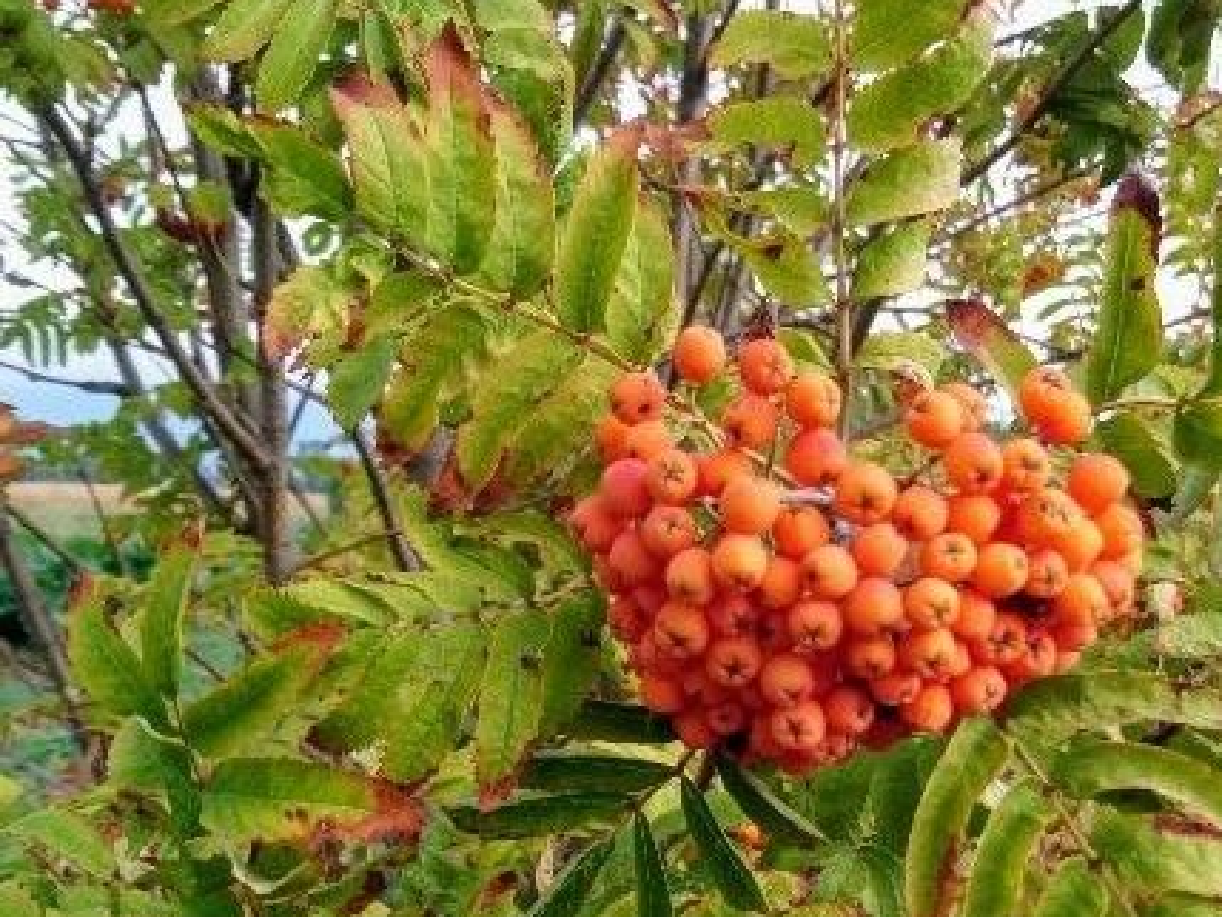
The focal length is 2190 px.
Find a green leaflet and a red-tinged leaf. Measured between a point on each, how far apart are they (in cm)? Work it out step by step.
Green leaflet: at (995, 915), depth ≈ 36.6 cm
Red-tinged leaf: at (989, 340), depth ≈ 40.9 cm
Offset across the image ≈ 10.1 cm
Depth offset = 40.9 − 36.6 = 4.3 cm
Straight-line distance = √(offset across the image² + depth offset²) = √(10.1² + 4.3²) = 11.0 cm
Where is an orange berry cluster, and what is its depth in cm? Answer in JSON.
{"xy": [844, 553], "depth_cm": 36.0}
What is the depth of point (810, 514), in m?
0.364
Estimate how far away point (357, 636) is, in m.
0.401
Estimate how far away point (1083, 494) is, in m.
0.374
